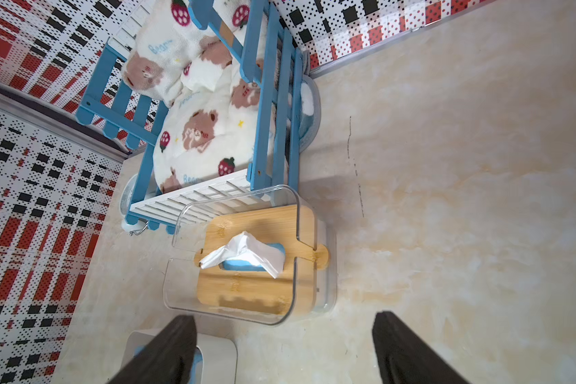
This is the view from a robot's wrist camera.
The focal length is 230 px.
what in-plane offset gets the end effector aligned with the white box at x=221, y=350 in the wrist cam view -> Go 0.081 meters left and 0.212 meters down.
To center the gripper on the tissue paper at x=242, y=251, go left or right? -> The answer is left.
Teleop check — nudging the hand 0.3 meters forward, would it still be short of the tissue paper? -> no
